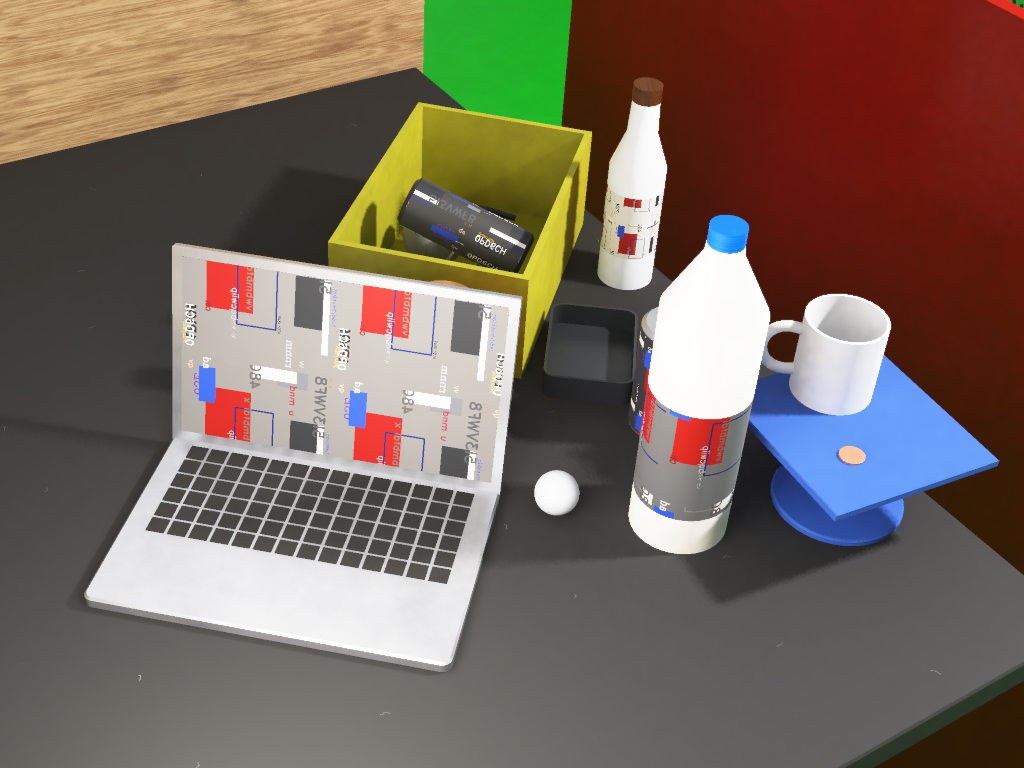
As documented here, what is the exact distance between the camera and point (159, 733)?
1074 mm

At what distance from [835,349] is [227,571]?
0.545 meters

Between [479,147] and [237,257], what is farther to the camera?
[479,147]

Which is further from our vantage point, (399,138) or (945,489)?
(945,489)

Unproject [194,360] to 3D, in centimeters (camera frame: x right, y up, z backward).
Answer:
(-28.3, 2.1, -127.7)

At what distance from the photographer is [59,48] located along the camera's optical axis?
1647mm

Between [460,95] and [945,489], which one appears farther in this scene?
[460,95]

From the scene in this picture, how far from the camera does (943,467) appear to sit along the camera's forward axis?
1218 mm

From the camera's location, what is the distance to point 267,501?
4.116 feet

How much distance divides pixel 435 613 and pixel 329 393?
228mm

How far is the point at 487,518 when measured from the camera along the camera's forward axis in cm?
125.4

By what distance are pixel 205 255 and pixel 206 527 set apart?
0.234m

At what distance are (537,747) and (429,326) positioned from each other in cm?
36.5

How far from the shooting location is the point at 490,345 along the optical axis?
1223 millimetres

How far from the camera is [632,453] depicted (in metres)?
1.350

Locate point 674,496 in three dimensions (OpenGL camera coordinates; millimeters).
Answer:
(137, -95, -1210)

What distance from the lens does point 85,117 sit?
1714mm
